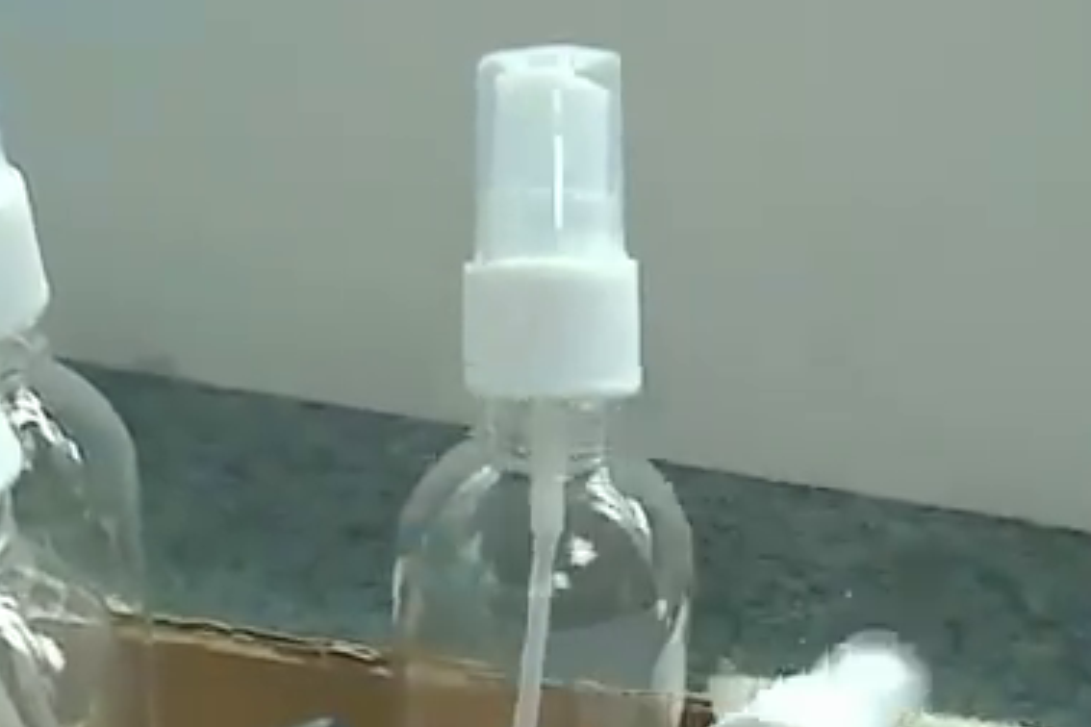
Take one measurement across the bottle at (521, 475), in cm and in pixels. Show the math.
Actual span: about 3.0 cm
Endpoints: (431, 468), (667, 487)
Span in pixels = sqrt((667 - 431)^2 + (487 - 468)^2) = 237 px
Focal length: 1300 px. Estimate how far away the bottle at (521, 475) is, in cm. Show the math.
Distance from the camera = focal length * actual span / span in pixels = 1300 * 3.0 / 237 = 16.5 cm
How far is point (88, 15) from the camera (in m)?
0.358
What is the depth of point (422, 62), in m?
0.344
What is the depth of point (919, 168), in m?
0.329
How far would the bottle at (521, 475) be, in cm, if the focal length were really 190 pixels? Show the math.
Distance from the camera = focal length * actual span / span in pixels = 190 * 3.0 / 237 = 2.4 cm
